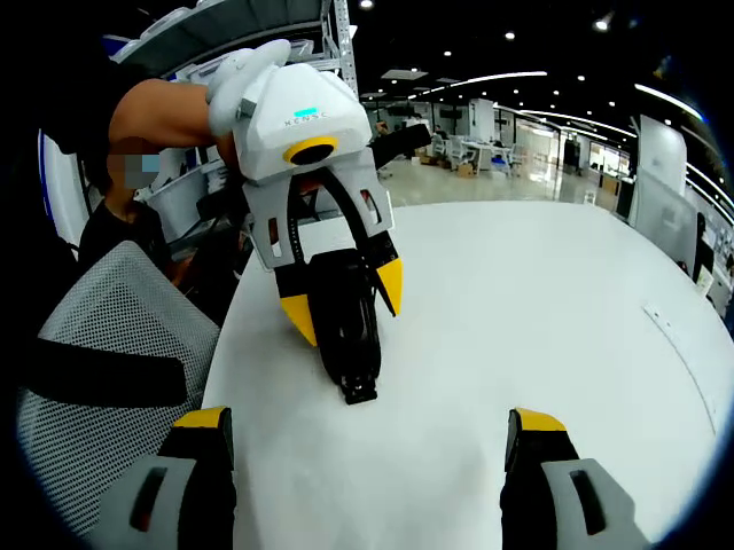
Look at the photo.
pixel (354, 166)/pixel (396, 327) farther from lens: pixel (396, 327)
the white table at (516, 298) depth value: 0.233m
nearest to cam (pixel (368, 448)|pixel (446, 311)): pixel (368, 448)
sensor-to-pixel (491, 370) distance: 0.172m
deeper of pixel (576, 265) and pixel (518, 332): pixel (576, 265)
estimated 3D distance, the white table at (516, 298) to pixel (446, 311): 0.086m
